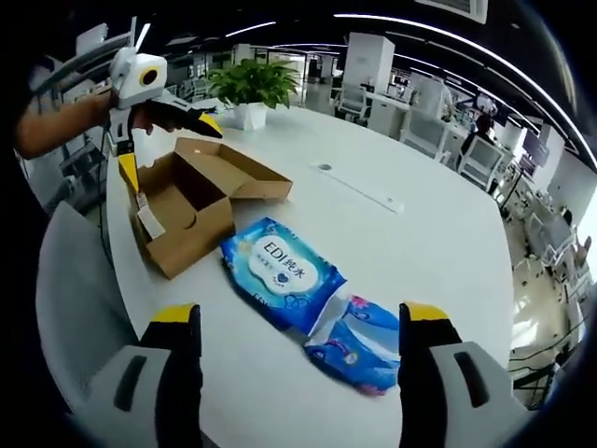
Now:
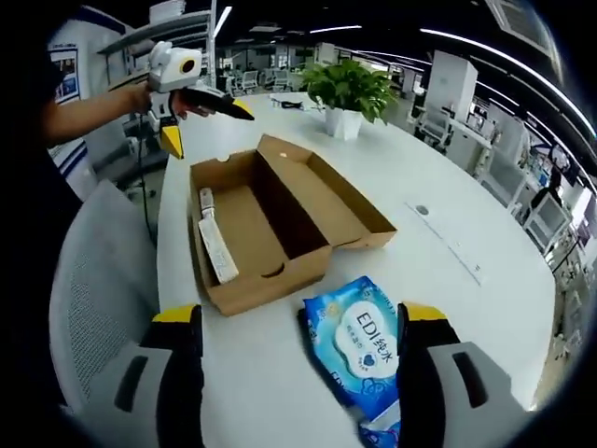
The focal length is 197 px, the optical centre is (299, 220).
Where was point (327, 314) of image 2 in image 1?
[240, 250]
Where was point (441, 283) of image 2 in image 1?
[350, 216]
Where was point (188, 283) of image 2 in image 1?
[139, 265]
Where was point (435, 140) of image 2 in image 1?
[355, 115]
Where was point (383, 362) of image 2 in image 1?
[297, 278]
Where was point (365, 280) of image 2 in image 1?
[267, 220]
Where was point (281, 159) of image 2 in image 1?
[195, 154]
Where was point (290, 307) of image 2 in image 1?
[216, 258]
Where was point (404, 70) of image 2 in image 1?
[321, 56]
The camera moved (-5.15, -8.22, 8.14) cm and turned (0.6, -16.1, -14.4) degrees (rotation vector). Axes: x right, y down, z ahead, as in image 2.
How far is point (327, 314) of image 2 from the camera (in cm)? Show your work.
Match in image 1: (240, 250)
Lens distortion: too large to triangulate
Estimated depth: about 22.3 cm
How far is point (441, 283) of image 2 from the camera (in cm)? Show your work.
Match in image 1: (350, 216)
Lens distortion: too large to triangulate
Estimated depth: about 29.0 cm
